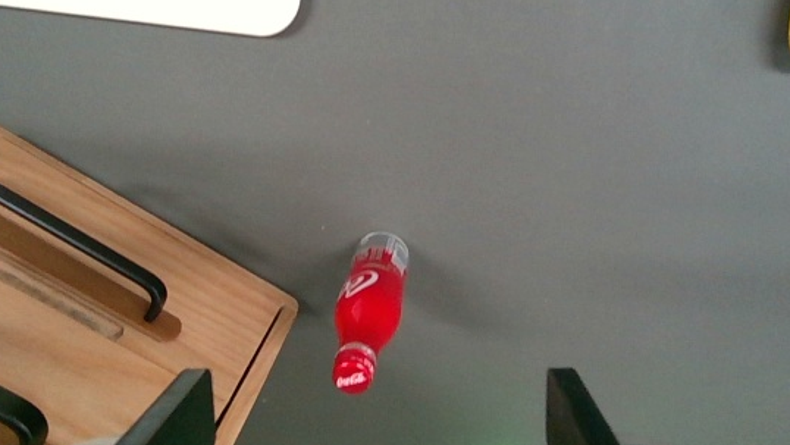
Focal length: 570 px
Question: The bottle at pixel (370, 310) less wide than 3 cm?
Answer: no

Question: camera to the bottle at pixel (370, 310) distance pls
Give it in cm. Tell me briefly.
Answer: Relative to the camera, the bottle at pixel (370, 310) sits at a depth of 42.7 cm.

